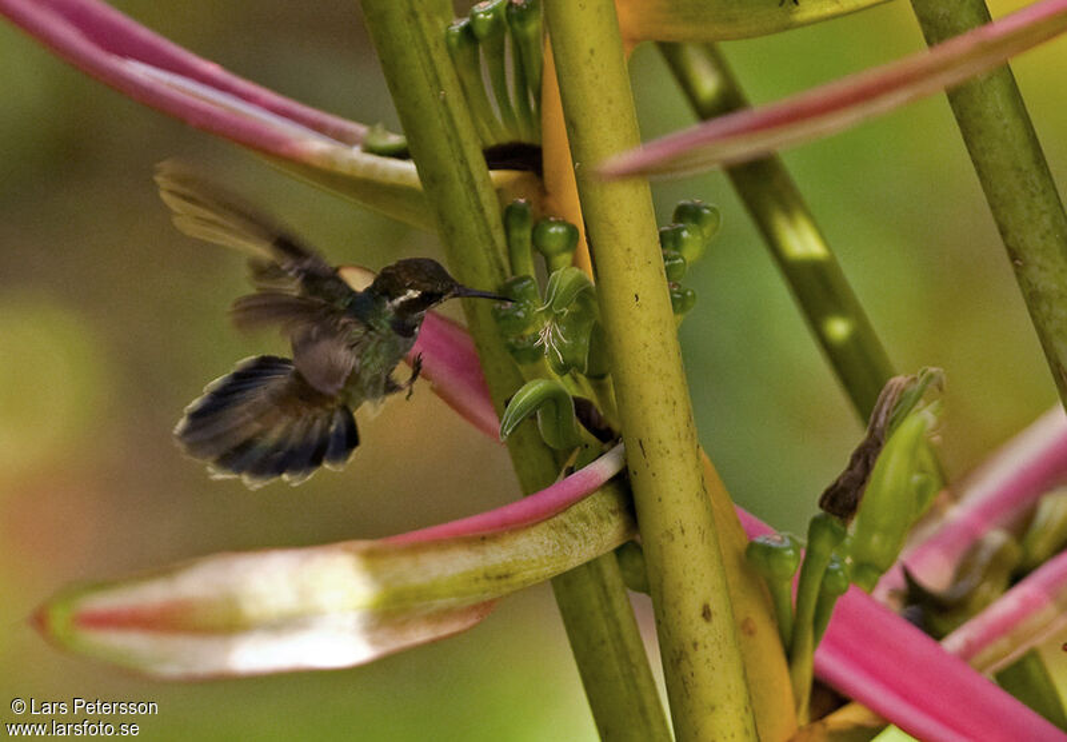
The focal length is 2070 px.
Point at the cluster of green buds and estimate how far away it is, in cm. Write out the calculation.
Position in the image: (854, 523)
Edge pixels: (798, 710), (939, 371)
Size in the image = √((939 - 798)² + (710 - 371)²) = 367 px
True size ≈ 10.5 cm
Distance = focal length × true size / size in the image = 2070 × 10.5 / 367 = 59.2 cm
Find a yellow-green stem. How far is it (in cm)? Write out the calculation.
Position in the image: (790, 236)
Edge pixels: (686, 44), (875, 399)
Size in the image = √((875 - 686)² + (399 - 44)²) = 402 px
True size ≈ 13.2 cm
Distance = focal length × true size / size in the image = 2070 × 13.2 / 402 = 68.0 cm
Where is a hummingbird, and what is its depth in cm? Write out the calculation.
Position in the image: (316, 332)
Edge pixels: (284, 228), (311, 474)
Size in the image = √((311 - 284)² + (474 - 228)²) = 247 px
True size ≈ 8.4 cm
Distance = focal length × true size / size in the image = 2070 × 8.4 / 247 = 70.4 cm
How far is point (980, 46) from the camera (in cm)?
44.2
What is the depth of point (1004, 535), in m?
0.669
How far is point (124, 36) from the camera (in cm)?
62.3
